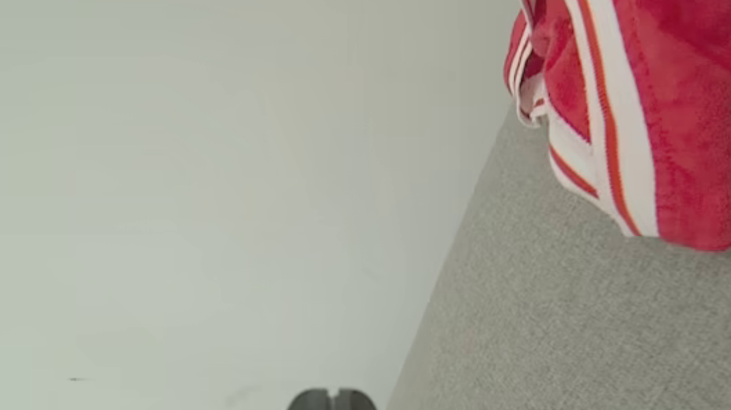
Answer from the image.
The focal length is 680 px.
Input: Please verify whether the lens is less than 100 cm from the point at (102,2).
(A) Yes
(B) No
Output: (A)
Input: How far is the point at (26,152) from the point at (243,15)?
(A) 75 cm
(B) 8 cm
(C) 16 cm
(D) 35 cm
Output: (C)
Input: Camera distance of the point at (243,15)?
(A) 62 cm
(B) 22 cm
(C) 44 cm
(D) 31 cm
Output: (C)
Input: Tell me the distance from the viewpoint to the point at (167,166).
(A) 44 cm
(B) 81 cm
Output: (A)
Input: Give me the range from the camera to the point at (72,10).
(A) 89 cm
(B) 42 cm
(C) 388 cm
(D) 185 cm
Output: (B)
